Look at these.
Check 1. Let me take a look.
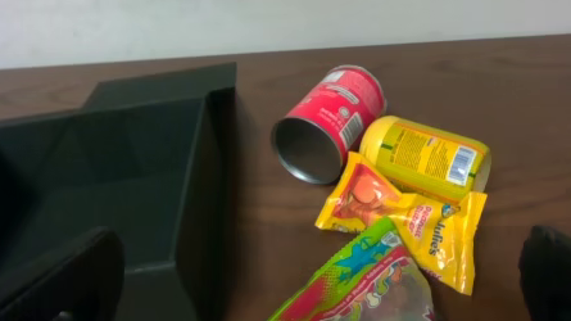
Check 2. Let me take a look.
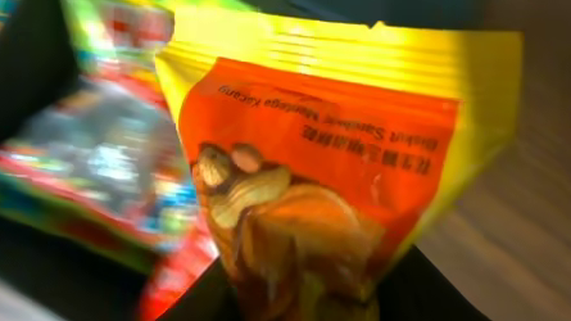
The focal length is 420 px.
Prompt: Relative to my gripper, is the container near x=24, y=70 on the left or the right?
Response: Left.

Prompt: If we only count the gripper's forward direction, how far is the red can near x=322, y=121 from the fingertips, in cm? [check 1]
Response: 23.0 cm.

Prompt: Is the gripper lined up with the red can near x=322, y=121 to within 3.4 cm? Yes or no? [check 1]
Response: No.

